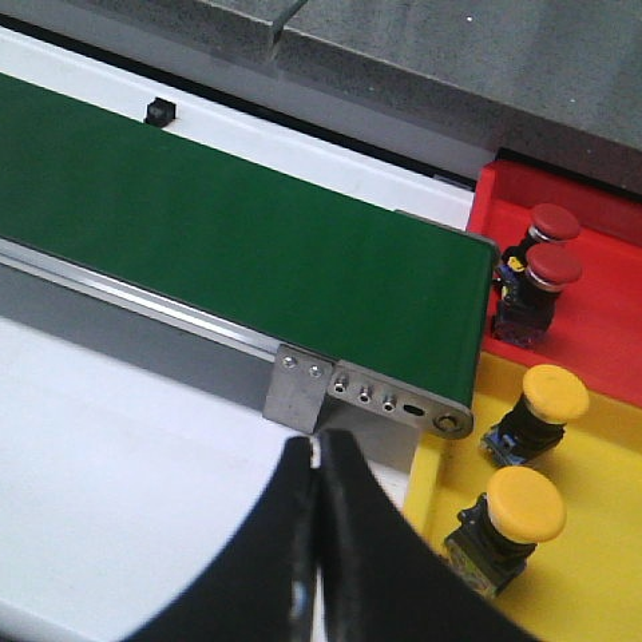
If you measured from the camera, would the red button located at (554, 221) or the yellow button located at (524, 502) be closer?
the yellow button
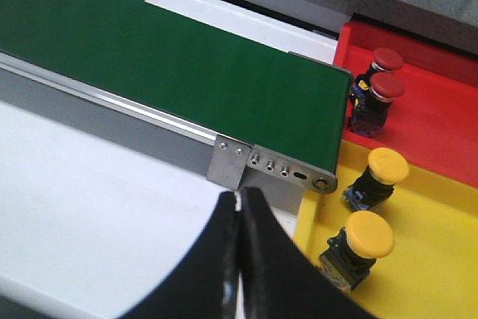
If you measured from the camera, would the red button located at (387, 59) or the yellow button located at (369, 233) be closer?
the yellow button
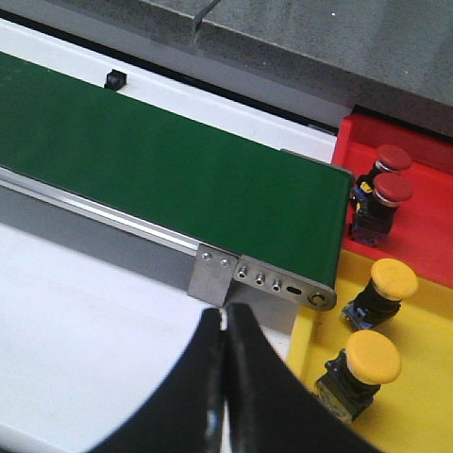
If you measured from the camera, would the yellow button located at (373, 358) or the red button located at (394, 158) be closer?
the yellow button
